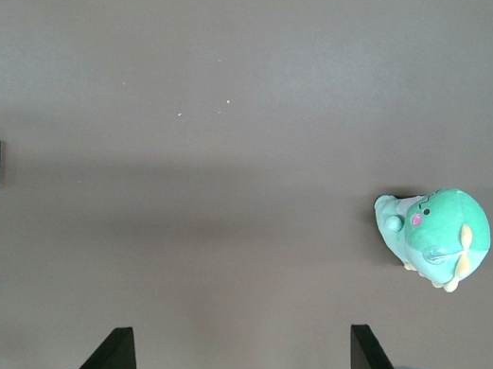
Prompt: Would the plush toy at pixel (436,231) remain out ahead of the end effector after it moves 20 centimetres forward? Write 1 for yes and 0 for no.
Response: 1

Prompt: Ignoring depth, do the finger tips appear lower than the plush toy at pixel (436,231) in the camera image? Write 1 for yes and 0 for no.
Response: 1

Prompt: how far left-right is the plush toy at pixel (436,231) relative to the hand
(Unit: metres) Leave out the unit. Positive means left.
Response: -0.222

